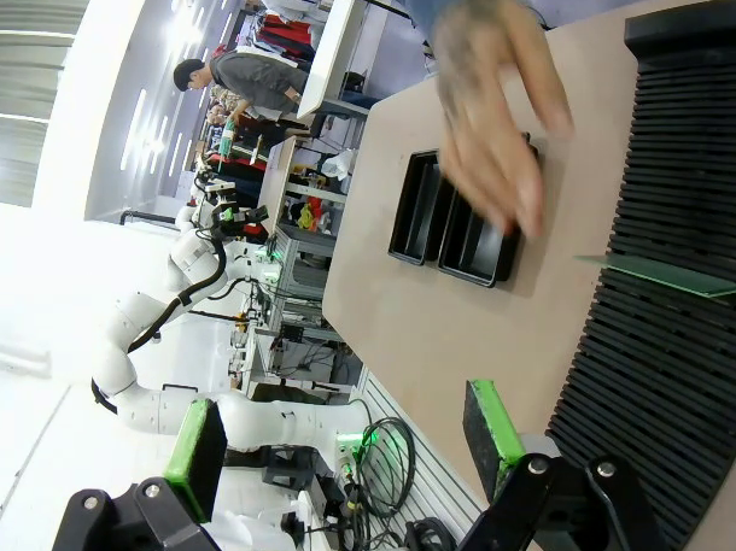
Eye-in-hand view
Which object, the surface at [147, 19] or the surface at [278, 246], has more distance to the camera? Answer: the surface at [147, 19]
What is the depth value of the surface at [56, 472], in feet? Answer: 7.8 ft
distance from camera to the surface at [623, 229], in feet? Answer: 1.1 ft
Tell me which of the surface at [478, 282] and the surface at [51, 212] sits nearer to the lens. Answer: the surface at [478, 282]
